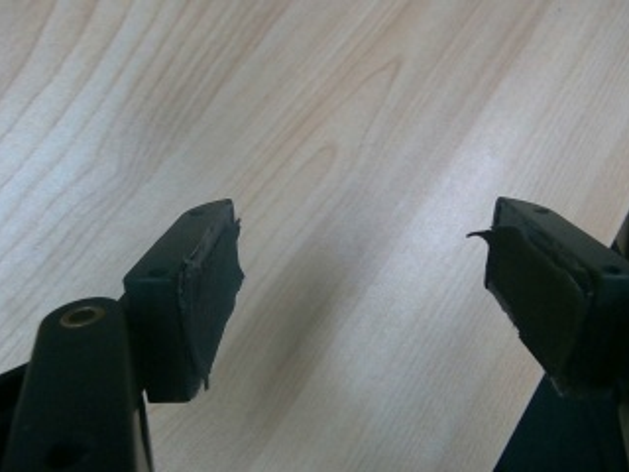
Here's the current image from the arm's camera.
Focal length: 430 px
how far away is pixel (299, 358) from the camera in this shot
(in mm) Just the number.
Answer:
159
Estimate the camera's range to pixel (246, 152). (in mm) Just the number.
Answer:
163
Pick the nearer of pixel (152, 349) and pixel (431, 323).
Answer:
pixel (152, 349)
Estimate the camera's range to pixel (569, 211). (in mm) Just the number.
Answer:
186
Quick one: depth of pixel (152, 179), in mm? Just the number.
Answer:
157
Please compute the straight-line distance between pixel (152, 349) and pixel (431, 323). (in mm) Just the number.
Answer:
121
